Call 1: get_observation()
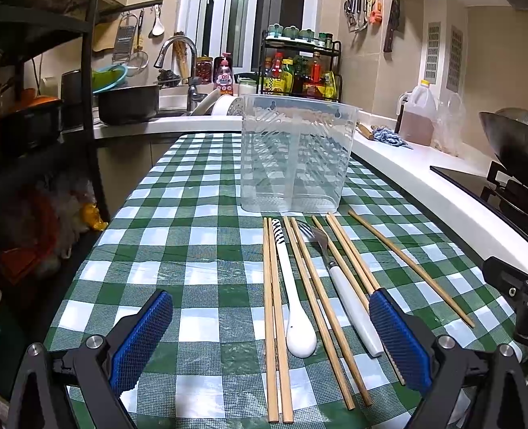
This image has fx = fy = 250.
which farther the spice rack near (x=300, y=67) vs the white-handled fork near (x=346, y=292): the spice rack
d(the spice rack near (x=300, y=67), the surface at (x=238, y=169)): 93.7cm
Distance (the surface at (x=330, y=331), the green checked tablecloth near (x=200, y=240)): 16.8cm
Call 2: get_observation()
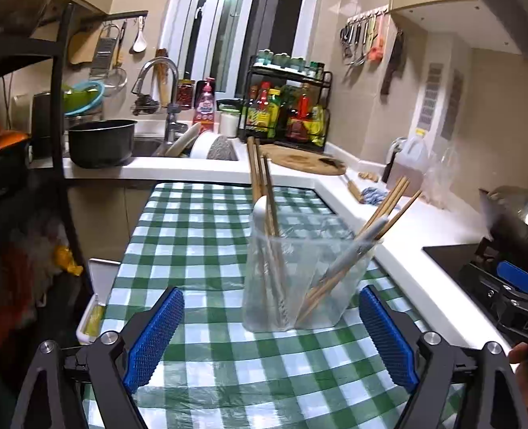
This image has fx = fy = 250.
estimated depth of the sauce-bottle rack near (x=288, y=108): 110.3cm
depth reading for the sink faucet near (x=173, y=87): 91.8cm
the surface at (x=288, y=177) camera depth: 75.2cm
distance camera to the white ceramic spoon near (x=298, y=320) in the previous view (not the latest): 17.2cm
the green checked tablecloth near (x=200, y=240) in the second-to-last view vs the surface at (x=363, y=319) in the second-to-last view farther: the green checked tablecloth near (x=200, y=240) in the second-to-last view
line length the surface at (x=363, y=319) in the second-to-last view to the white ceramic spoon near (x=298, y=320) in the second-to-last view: 5.4cm
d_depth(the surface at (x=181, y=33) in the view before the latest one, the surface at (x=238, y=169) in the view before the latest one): 55.8cm
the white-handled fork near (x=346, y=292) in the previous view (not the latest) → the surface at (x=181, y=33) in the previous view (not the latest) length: 144.7cm
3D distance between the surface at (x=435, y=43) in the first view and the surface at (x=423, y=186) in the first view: 82.5cm
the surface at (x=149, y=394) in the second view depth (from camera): 18.8cm
